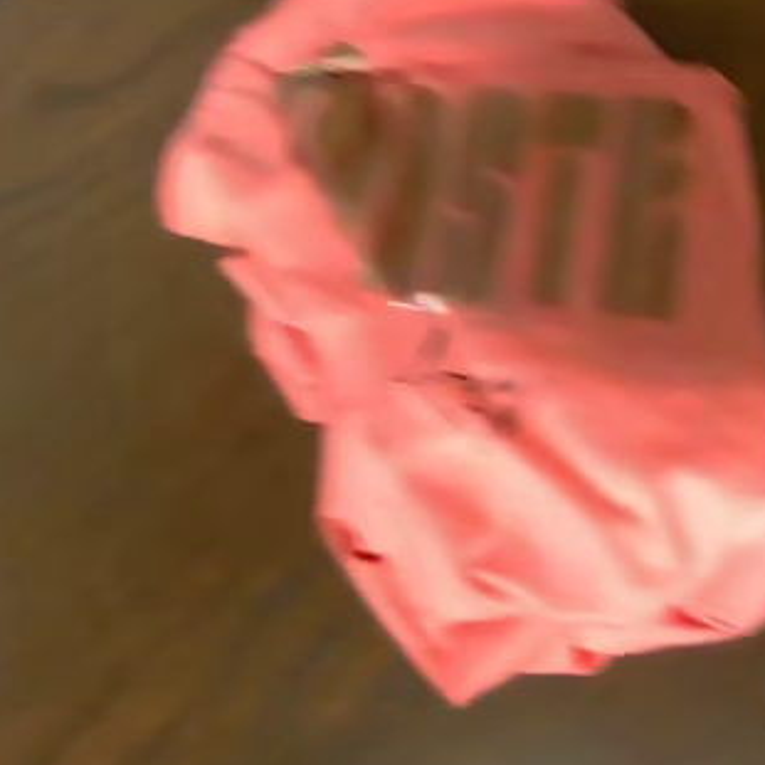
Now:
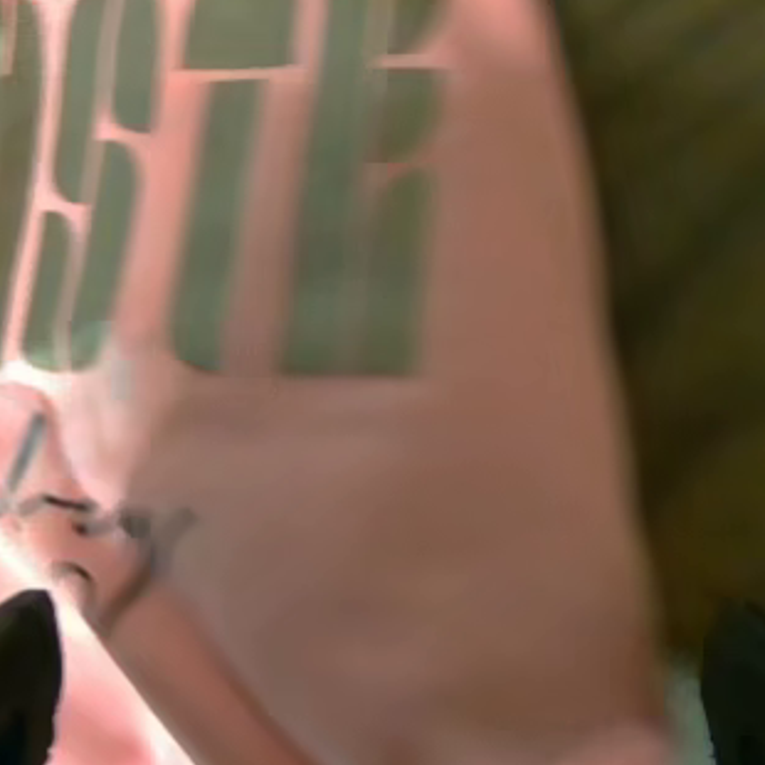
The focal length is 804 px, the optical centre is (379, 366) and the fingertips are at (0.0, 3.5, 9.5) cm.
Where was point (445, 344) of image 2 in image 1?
[691, 306]
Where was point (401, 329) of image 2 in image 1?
[666, 295]
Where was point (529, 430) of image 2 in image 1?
[727, 352]
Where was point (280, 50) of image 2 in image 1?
[595, 138]
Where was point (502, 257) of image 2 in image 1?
[717, 261]
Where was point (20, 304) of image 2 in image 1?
[432, 266]
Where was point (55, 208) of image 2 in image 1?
[455, 214]
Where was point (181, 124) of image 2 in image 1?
[535, 174]
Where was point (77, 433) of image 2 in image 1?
[467, 339]
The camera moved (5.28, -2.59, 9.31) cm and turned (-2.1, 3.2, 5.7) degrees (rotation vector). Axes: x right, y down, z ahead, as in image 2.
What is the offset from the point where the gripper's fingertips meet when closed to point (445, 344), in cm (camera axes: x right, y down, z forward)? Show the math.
Same point in image 1: (691, 306)
Lens distortion: small
With the camera's turn undone = (691, 306) rotated by (2.1, -3.2, -5.7) degrees = (633, 250)
Disparity in x = 633 - 445 = 188 px
Pixels from centre = 633 - 379 = 254 px
Depth = (focal length * move right - pixels from centre * move ahead) / disparity = (804 * 5.28 - 254 * 9.31) / 188 = (4245.12 - 2364.74) / 188 = 1880.38 / 188 = 10.0 cm
Right of the camera = (x - centre x) * depth / focal length = (445 - 379) * 10.0 / 804 = 0.8 cm
Down from the camera = (y - centre y) * depth / focal length = (344 - 366) * 10.0 / 804 = -0.3 cm
From the fingertips = (right, down, depth) - fingertips = (0.8, -0.3, 10.0) - (0.0, 3.5, 9.5) = (0.8, -3.8, 0.5) cm
Between the fingers? no
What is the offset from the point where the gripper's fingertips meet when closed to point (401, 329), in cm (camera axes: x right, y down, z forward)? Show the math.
Same point in image 1: (666, 295)
Lens distortion: small
With the camera's turn undone = (666, 295) rotated by (2.1, -3.2, -5.7) degrees = (608, 241)
Disparity in x = 608 - 401 = 207 px
Pixels from centre = 608 - 379 = 229 px
Depth = (focal length * move right - pixels from centre * move ahead) / disparity = (804 * 5.28 - 229 * 9.31) / 207 = (4245.12 - 2131.99) / 207 = 2113.13 / 207 = 10.2 cm
Right of the camera = (x - centre x) * depth / focal length = (401 - 379) * 10.2 / 804 = 0.3 cm
Down from the camera = (y - centre y) * depth / focal length = (329 - 366) * 10.2 / 804 = -0.5 cm
From the fingertips = (right, down, depth) - fingertips = (0.3, -0.5, 10.2) - (0.0, 3.5, 9.5) = (0.3, -4.0, 0.7) cm
Between the fingers? no
